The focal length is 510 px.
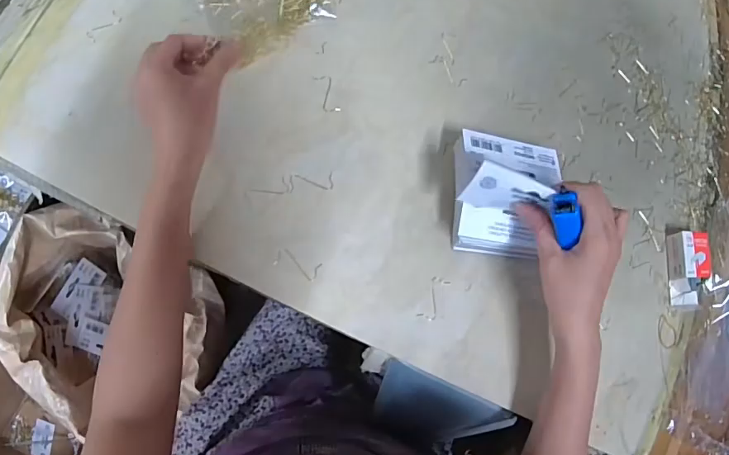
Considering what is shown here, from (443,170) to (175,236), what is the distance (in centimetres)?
24.6

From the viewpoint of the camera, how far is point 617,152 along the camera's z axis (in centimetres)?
51.9

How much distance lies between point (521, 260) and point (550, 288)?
0.274ft

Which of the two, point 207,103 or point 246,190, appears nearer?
point 207,103

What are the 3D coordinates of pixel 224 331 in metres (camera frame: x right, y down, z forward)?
(-0.184, 0.140, 0.649)

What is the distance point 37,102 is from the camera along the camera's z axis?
15.40 inches

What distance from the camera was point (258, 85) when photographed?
0.44 m

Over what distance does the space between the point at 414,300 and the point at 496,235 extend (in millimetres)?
91

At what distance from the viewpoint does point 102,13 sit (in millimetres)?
419

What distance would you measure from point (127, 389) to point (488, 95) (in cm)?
42.0

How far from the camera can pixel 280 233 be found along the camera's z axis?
0.42 m

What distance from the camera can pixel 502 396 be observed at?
0.44 meters

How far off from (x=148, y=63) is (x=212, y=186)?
0.392 feet

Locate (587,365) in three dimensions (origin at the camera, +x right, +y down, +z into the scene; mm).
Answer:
(187, 108, 374)

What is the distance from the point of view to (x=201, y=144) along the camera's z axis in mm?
363

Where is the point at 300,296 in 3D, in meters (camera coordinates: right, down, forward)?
(-0.053, 0.058, 0.417)

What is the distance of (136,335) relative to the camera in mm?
327

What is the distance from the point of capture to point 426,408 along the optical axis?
0.48m

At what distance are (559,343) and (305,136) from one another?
0.28 meters
